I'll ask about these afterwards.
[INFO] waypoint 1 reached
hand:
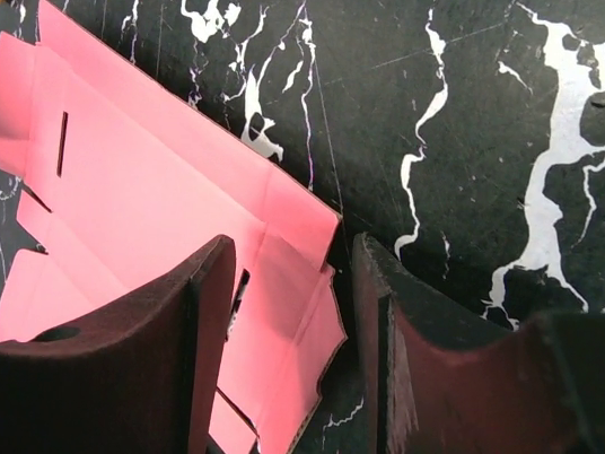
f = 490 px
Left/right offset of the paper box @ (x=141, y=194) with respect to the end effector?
left by 64 mm

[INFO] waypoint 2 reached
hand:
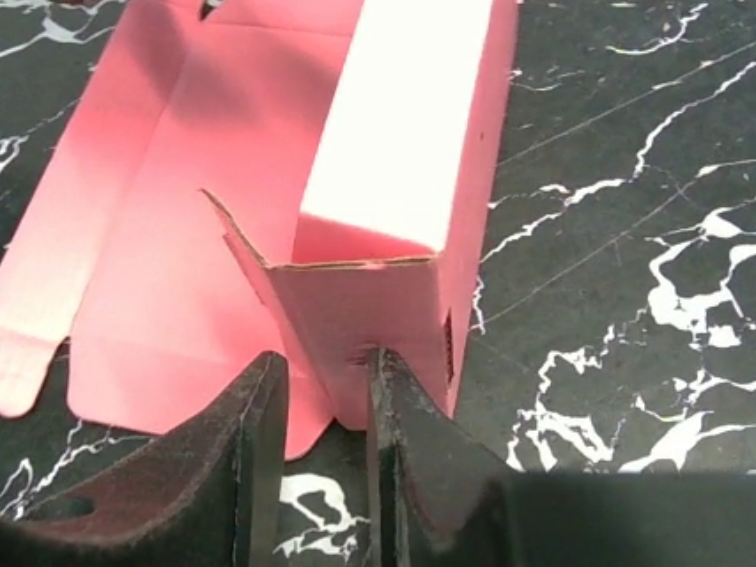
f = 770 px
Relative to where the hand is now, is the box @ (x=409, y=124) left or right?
right

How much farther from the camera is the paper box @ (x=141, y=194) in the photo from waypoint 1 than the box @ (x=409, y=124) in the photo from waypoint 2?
70 mm

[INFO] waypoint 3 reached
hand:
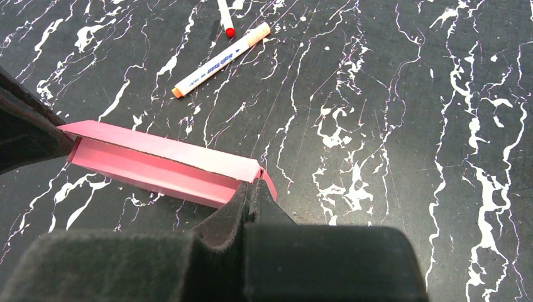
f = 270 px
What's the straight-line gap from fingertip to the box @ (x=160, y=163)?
about 58 mm

